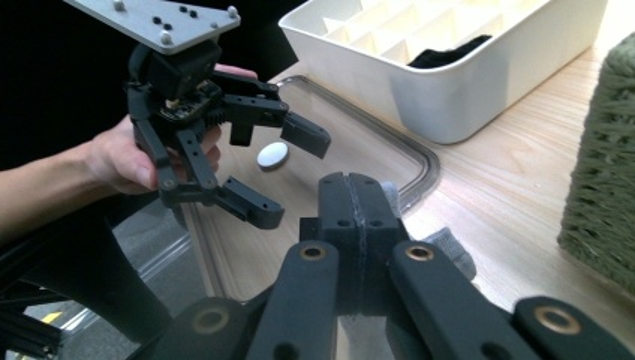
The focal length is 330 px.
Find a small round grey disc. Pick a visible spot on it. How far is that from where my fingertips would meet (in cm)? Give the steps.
Where the fingertips would meet: at (342, 197), depth ≈ 11.2 cm
Small round grey disc: at (274, 153), depth ≈ 34.2 cm
Ahead = object depth - fingertip depth = 34.2 - 11.2 = 23.0 cm
Right of the fingertips ≈ -5.3 cm
Down from the fingertips ≈ -3.3 cm
Total distance = sqrt(ahead^2 + right^2 + down^2) = sqrt(23.0^2 + (-5.3)^2 + (-3.3)^2) = 23.8 cm
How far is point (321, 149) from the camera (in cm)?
25.5
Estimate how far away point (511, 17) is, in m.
0.281
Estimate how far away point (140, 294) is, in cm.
44.0
